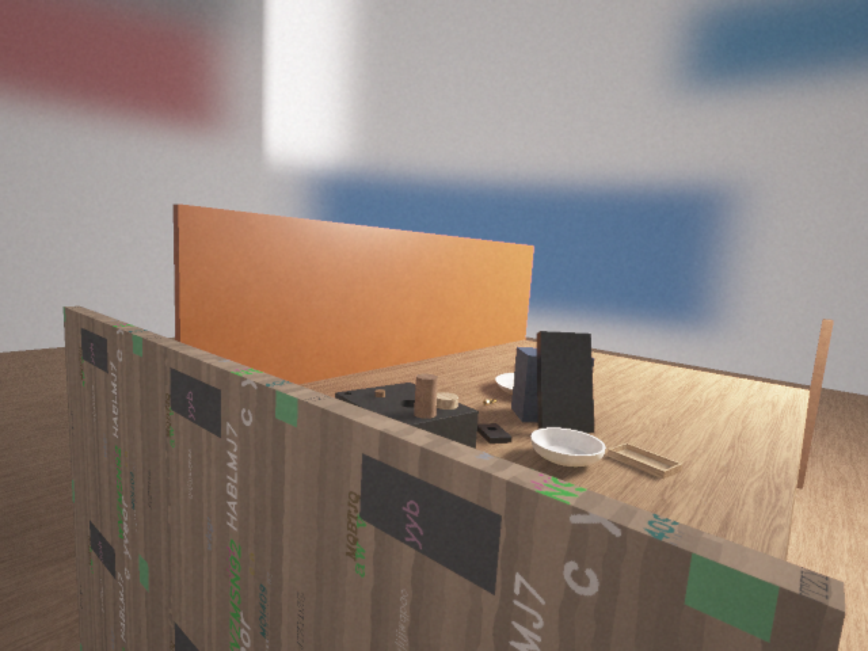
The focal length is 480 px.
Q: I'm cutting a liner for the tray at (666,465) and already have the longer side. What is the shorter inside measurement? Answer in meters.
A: 0.046 m
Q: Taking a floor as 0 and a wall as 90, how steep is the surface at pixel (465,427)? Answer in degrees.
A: 90°
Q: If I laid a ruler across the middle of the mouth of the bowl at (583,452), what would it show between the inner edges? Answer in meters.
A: 0.099 m
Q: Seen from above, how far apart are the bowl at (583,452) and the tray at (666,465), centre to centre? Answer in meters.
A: 0.116 m
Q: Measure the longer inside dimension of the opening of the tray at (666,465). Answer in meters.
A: 0.083 m
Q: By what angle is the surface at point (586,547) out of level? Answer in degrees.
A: 90°
